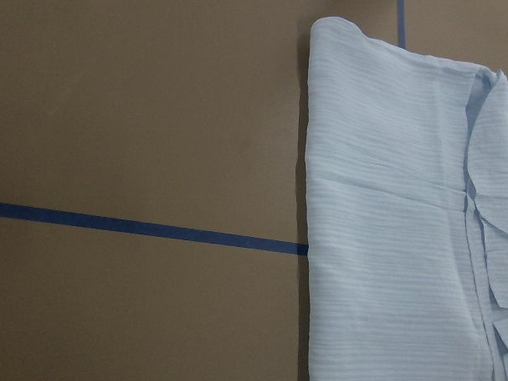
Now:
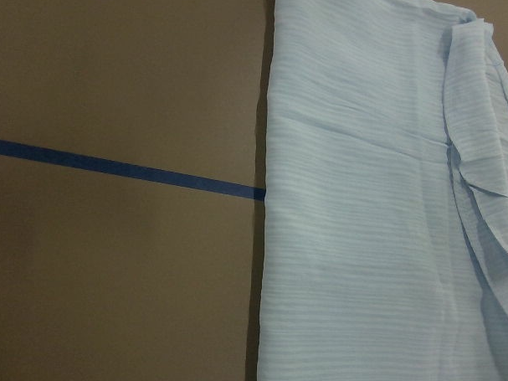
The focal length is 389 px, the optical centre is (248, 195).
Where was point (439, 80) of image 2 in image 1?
[460, 132]
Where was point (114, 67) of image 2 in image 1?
[172, 142]
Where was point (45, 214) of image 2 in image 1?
[118, 280]
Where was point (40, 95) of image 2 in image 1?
[110, 171]
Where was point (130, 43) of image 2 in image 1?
[185, 119]
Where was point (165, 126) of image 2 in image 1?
[218, 193]
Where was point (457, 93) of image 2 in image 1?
[478, 143]
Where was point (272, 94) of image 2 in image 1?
[310, 157]
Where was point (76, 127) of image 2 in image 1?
[142, 199]
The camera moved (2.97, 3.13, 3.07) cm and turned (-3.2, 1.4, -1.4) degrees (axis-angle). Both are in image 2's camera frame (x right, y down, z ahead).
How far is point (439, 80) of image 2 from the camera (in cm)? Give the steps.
Same point in image 1: (460, 132)
Lens distortion: small
With the camera's turn undone = (460, 132) rotated by (3.2, -1.4, 1.4) degrees = (452, 116)
Disparity in y = 116 - 80 = 36 px
Pixels from centre = 116 - 195 = -79 px
Depth = (focal length × move down - pixels from centre × move ahead) / disparity = (389 × 3.13 - (-79) × 3.07) / 36 = (1217.57 - (-242.53)) / 36 = 1460.1 / 36 = 40.6 cm
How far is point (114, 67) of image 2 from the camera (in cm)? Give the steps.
Same point in image 1: (172, 142)
Lens distortion: small
With the camera's turn undone = (172, 142) rotated by (3.2, -1.4, 1.4) degrees = (163, 117)
Disparity in y = 117 - 67 = 50 px
Pixels from centre = 117 - 195 = -78 px
Depth = (focal length × move down - pixels from centre × move ahead) / disparity = (389 × 3.13 - (-78) × 3.07) / 50 = (1217.57 - (-239.46)) / 50 = 1457.03 / 50 = 29.1 cm
